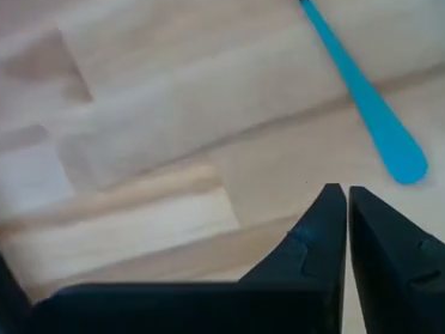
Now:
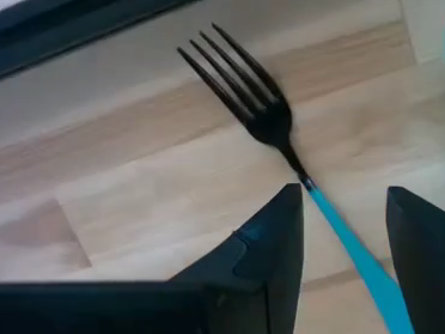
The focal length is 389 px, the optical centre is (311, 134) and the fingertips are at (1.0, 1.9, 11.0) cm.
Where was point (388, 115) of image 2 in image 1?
out of view
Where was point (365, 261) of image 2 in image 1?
[359, 86]
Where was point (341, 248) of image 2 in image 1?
[334, 71]
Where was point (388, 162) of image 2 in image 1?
out of view
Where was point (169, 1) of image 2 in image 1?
out of view
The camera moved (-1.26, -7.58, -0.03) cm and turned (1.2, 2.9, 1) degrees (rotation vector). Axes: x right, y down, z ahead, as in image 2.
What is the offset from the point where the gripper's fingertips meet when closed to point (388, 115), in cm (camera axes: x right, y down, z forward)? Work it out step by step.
Same point in image 1: out of view, so can't triangulate
Depth by eye ≈ 15.7 cm
Right of the camera = (x − centre x) × depth / focal length = (388 − 311) × 15.7 / 389 = 3.1 cm
Down from the camera = (y − centre y) × depth / focal length = (115 − 134) × 15.7 / 389 = -0.8 cm
Offset = (right, down, depth) − fingertips = (3.1, -0.8, 15.7) − (1.0, 1.9, 11.0) = (2.1, -2.7, 4.7) cm
Between the fingers? no
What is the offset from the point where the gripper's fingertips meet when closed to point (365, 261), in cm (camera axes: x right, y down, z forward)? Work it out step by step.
Same point in image 1: (359, 86)
Lens distortion: small
Corrected for the turn = (359, 86) rotated by (-1.2, -2.9, -1) degrees = (338, 94)
Shift in y = 94 − 261 = -167 px
Pixels from centre = 94 − 134 = -40 px
Depth = (focal length × move down − pixels from centre × move ahead) / shift = (389 × (-7.58) − (-40) × (-0.03)) / (-167) = (-2948.62 − 1.2) / (-167) = -2949.82 / (-167) = 17.7 cm
Right of the camera = (x − centre x) × depth / focal length = (365 − 311) × 17.7 / 389 = 2.5 cm
Down from the camera = (y − centre y) × depth / focal length = (261 − 134) × 17.7 / 389 = 5.8 cm
Offset = (right, down, depth) − fingertips = (2.5, 5.8, 17.7) − (1.0, 1.9, 11.0) = (1.5, 3.9, 6.7) cm
Between the fingers? no
